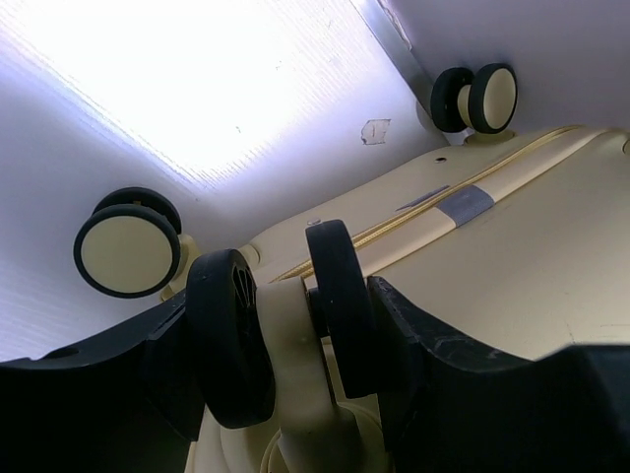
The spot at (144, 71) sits 9.3 in from the camera.
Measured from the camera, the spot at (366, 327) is 4.1 in away.
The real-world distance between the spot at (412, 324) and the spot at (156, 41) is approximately 9.0 in.
